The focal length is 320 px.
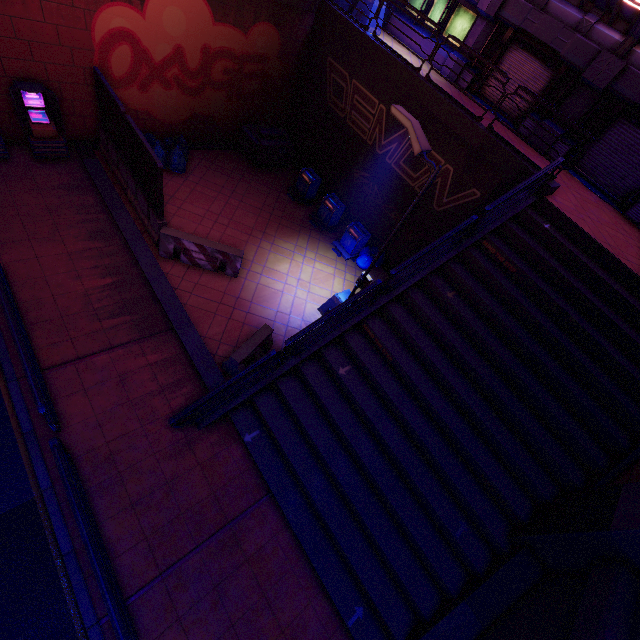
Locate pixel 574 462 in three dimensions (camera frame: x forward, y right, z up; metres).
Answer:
(7.29, 5.79, -3.24)

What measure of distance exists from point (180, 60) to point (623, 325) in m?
16.2

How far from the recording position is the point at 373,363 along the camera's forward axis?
8.24 metres

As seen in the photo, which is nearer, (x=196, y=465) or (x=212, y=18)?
(x=196, y=465)

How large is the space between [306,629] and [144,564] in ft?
11.2

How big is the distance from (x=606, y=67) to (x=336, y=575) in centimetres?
1678

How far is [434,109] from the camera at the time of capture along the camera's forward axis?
1069cm

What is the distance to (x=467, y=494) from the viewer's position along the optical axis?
7.09 meters

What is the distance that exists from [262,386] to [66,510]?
14.2 ft

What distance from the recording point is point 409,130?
23.8 ft

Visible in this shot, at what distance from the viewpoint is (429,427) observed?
7.74m

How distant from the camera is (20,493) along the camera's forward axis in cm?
613

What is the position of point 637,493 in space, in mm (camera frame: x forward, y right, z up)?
(5566, 5523, -3018)

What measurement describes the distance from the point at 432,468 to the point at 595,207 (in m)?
10.2

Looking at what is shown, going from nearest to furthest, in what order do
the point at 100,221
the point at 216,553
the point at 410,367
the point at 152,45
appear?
the point at 216,553 < the point at 410,367 < the point at 100,221 < the point at 152,45

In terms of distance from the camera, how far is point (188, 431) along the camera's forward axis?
7.61m

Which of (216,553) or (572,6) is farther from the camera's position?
(572,6)

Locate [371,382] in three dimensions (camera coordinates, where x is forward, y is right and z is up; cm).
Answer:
(818, 132, -160)

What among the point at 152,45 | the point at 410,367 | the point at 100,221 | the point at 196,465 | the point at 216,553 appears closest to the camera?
the point at 216,553

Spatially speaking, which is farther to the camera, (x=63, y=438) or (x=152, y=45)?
(x=152, y=45)

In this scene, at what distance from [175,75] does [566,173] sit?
15.0 m

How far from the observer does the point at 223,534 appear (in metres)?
6.74

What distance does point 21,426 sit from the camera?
6.55 metres
